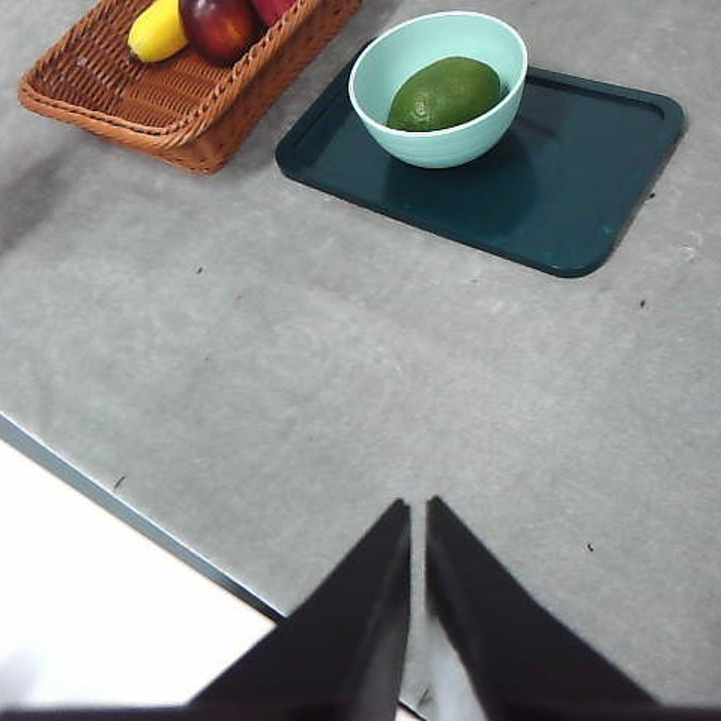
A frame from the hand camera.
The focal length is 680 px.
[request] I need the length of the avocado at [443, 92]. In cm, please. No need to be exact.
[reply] 8 centimeters
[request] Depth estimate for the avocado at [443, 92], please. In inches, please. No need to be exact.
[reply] 18 inches
